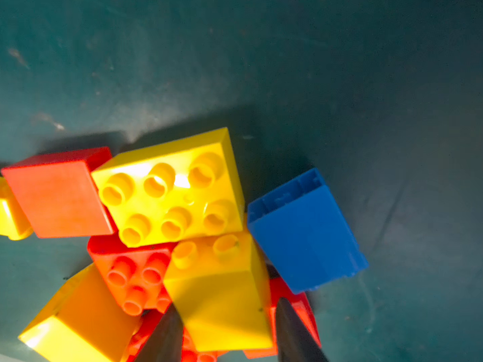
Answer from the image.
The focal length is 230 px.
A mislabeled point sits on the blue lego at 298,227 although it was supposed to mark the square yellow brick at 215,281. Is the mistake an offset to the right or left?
right
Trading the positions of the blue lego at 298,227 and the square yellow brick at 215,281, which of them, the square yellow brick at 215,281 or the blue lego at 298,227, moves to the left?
the blue lego
